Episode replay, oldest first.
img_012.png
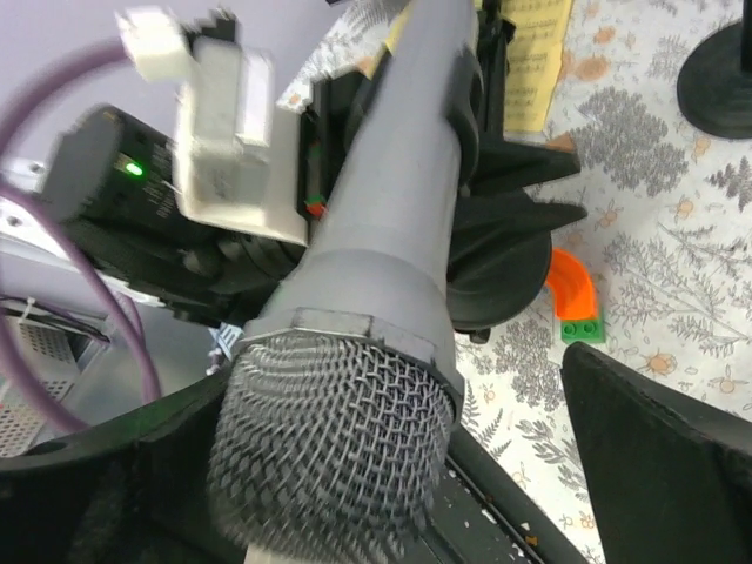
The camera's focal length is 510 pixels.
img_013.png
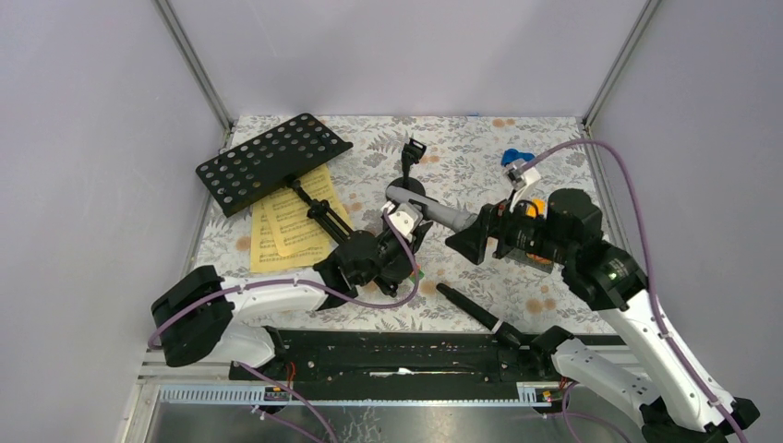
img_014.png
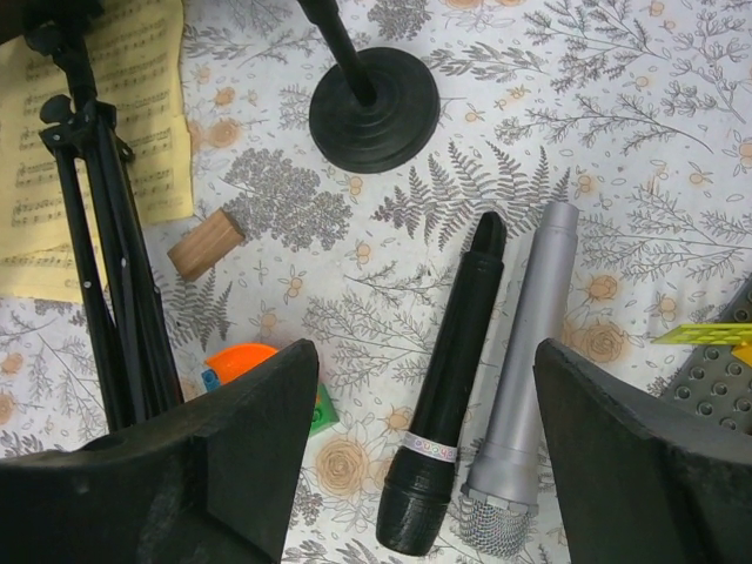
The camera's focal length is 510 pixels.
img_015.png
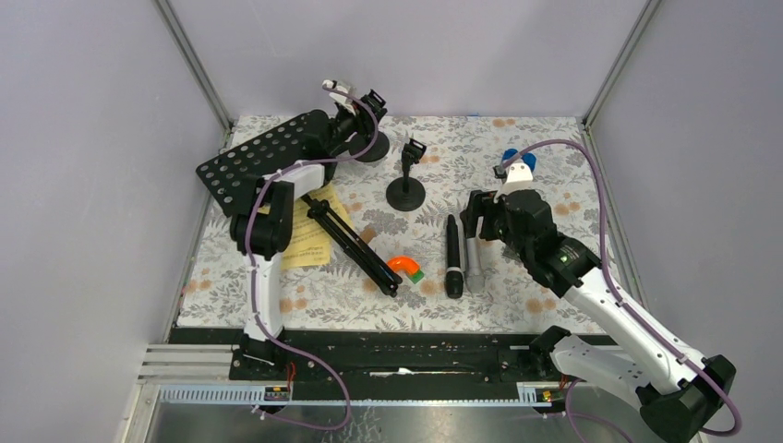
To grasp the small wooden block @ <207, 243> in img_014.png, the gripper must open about 1.3 inches.
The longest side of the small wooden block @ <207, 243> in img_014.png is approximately 2.5 inches.
